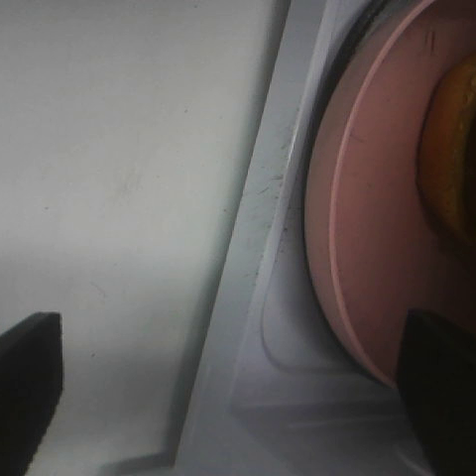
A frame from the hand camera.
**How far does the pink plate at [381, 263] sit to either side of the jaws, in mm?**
The sideways correction needed to align the end effector with the pink plate at [381, 263] is 88 mm to the right.

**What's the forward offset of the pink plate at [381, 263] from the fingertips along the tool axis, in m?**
The gripper's remaining advance to be level with the pink plate at [381, 263] is 0.151 m.

